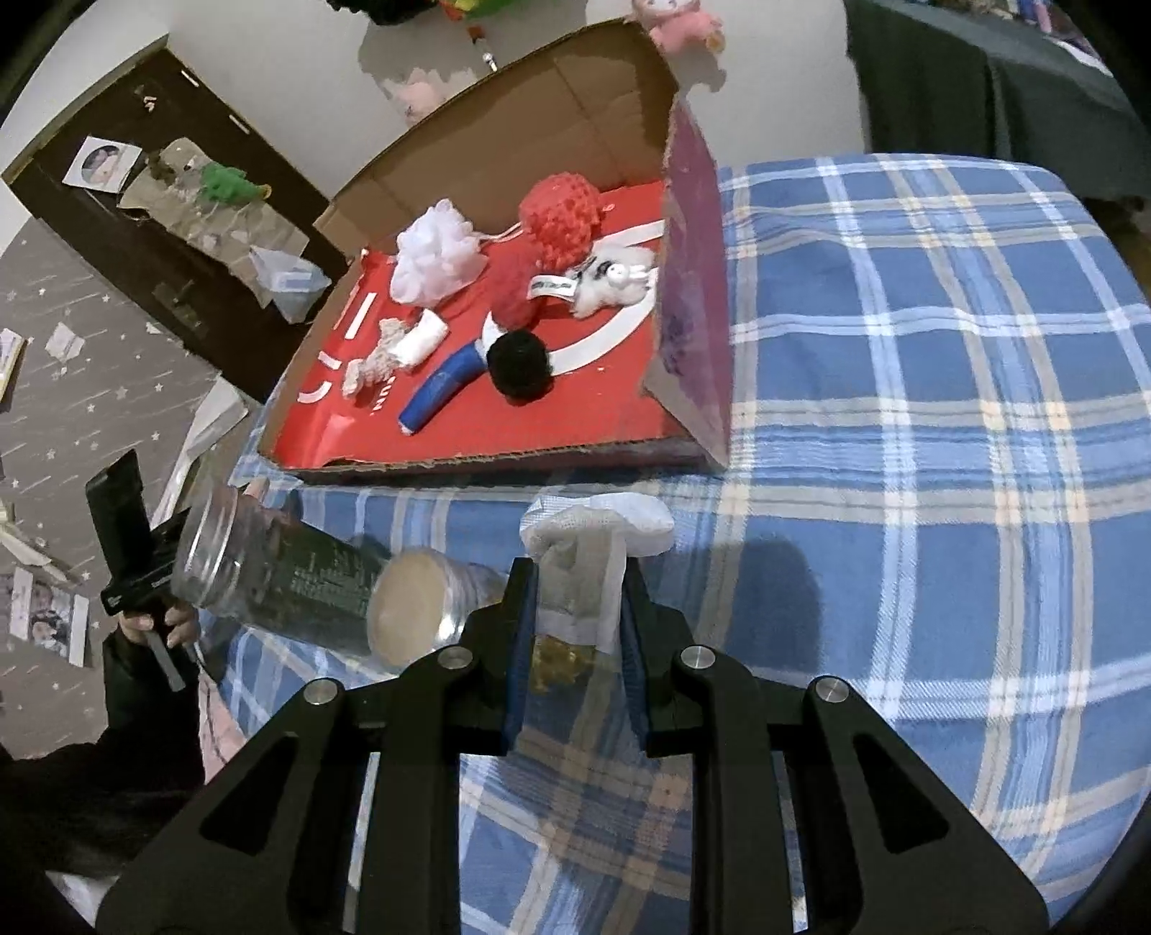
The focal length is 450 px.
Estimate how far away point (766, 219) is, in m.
0.223
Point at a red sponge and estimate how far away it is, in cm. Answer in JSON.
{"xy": [561, 212], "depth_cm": 26.3}
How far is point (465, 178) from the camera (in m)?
0.327
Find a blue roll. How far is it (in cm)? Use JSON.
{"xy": [465, 365], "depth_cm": 26.9}
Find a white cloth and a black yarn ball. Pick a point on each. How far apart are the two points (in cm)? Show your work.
White cloth: at (581, 544), depth ≈ 12.2 cm
Black yarn ball: at (517, 362), depth ≈ 22.6 cm
Gap in the image plane ≈ 8.0 cm
Depth gap = 22.6 − 12.2 = 10.4 cm
Distance = √(gap in the image plane² + depth gap²) = √(8.0² + 10.4²) = 13.1 cm
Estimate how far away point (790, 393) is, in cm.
16.8
